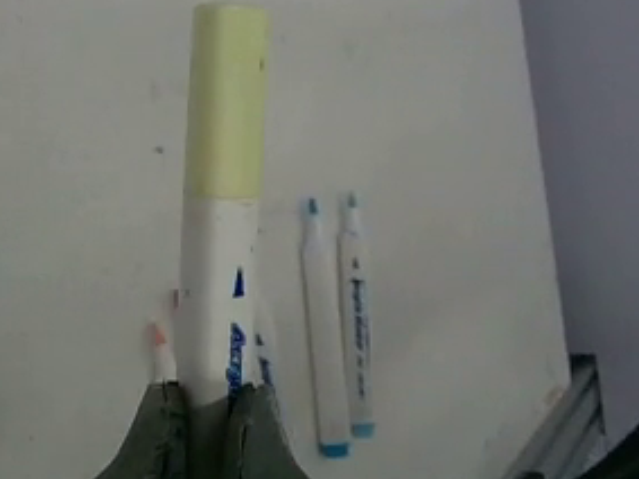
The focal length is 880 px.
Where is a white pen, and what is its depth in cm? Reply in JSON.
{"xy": [351, 231], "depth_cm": 41.5}
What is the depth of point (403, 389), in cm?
45.7
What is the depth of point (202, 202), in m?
0.140
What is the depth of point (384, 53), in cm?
46.9
